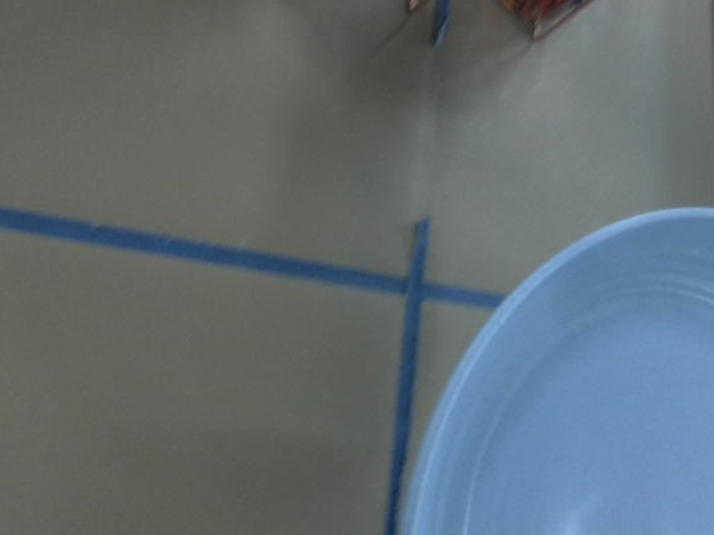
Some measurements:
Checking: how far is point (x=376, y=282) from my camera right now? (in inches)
13.4 inches.
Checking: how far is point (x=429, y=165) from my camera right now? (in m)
0.366 metres.
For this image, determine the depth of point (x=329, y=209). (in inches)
13.3 inches.
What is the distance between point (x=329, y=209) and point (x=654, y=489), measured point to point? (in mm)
206 millimetres.
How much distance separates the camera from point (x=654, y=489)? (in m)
0.197 metres.
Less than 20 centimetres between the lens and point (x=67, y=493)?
No.
